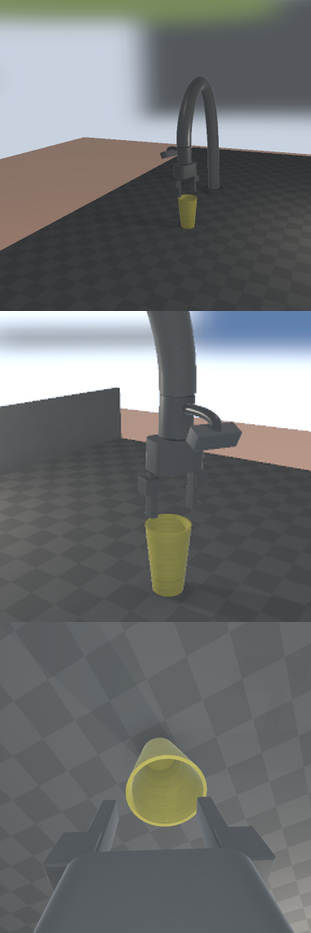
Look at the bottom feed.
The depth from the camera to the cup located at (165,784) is 0.23 m.
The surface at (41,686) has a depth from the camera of 0.22 m.
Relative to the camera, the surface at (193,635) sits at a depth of 0.20 m.
